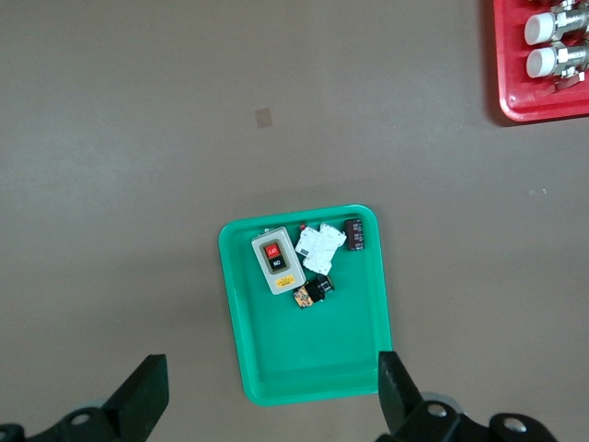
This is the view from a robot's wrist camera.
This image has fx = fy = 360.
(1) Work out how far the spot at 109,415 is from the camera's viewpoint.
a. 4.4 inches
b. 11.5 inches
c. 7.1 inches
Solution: a
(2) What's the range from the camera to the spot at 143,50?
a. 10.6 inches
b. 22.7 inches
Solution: b
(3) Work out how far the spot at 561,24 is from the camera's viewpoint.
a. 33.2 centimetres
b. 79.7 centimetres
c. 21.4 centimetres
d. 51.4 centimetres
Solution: d
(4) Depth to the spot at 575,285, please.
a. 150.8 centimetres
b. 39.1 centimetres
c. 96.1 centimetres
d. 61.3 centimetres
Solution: d
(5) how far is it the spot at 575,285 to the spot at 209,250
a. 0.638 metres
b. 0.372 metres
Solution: a
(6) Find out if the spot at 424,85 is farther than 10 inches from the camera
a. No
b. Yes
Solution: b
